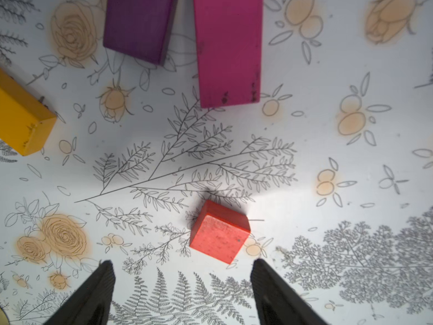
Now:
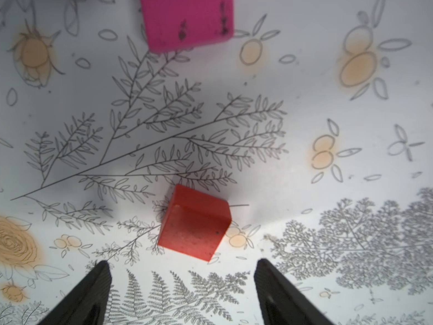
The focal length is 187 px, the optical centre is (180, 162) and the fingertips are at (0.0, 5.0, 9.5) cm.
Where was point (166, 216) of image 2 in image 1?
[197, 224]
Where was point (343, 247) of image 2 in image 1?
[344, 263]
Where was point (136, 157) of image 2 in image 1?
[177, 176]
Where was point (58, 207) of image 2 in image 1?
[110, 211]
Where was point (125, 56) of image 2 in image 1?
[178, 105]
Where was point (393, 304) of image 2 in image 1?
[393, 321]
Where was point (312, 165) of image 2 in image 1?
[316, 191]
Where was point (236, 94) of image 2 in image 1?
[258, 135]
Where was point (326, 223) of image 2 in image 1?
[329, 240]
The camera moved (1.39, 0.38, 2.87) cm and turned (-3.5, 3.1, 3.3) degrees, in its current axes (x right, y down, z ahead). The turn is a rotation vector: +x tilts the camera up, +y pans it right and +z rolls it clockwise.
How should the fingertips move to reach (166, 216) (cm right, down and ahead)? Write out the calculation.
Same point in image 1: (197, 224)
Lens distortion: small
With the camera's turn undone = (197, 224) rotated by (3.5, -3.1, -3.3) degrees = (190, 211)
Disparity in x = 190 - 166 = 24 px
Pixels from centre = 190 - 180 = 10 px
Depth = (focal length × move right - pixels from centre × move ahead) / disparity = (187 × 1.39 - 10 × 2.87) / 24 = (259.93 - 28.7) / 24 = 231.23 / 24 = 9.6 cm
Right of the camera ≈ -0.7 cm
Down from the camera ≈ 2.6 cm
Offset = (right, down, depth) - fingertips = (-0.7, 2.6, 9.6) - (0.0, 5.0, 9.5) = (-0.7, -2.4, 0.1) cm
Would the fingertips close on that exact spot? no
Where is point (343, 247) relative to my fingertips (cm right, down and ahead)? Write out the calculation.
Same point in image 1: (344, 263)
Lens distortion: small
With the camera's turn undone = (344, 263) rotated by (3.5, -3.1, -3.3) degrees = (327, 236)
Disparity in x = 327 - 343 = -16 px
Pixels from centre = 327 - 180 = 147 px
Depth = (focal length × move right - pixels from centre × move ahead) / disparity = (187 × 1.39 - 147 × 2.87) / (-16) = (259.93 - 421.89) / (-16) = -161.96 / (-16) = 10.1 cm
Right of the camera ≈ 8.8 cm
Down from the camera ≈ 4.3 cm
Offset = (right, down, depth) - fingertips = (8.8, 4.3, 10.1) - (0.0, 5.0, 9.5) = (8.8, -0.7, 0.6) cm
Would the fingertips close on that exact spot? no
